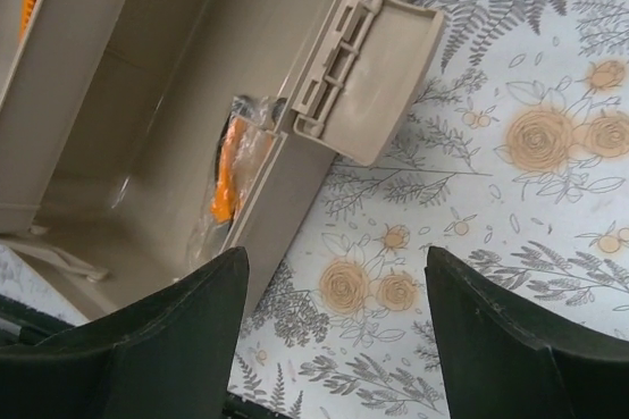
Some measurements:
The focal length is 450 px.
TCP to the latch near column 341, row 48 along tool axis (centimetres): 13.9
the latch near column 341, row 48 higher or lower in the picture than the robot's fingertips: higher
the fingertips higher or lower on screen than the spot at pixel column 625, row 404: higher
